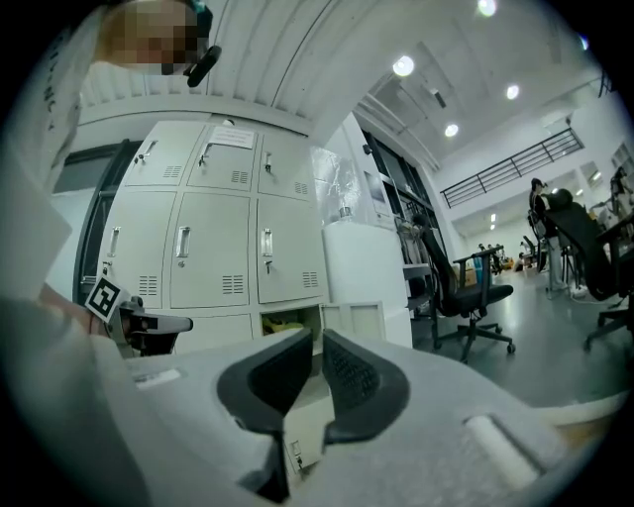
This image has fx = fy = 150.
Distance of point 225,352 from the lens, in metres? Maybe 0.065 metres.
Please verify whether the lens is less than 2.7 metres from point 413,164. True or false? False
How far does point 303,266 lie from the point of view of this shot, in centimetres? 60.5 centimetres from the camera.
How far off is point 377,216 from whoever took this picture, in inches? The camera is 70.3 inches from point 377,216.
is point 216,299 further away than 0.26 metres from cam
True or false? True
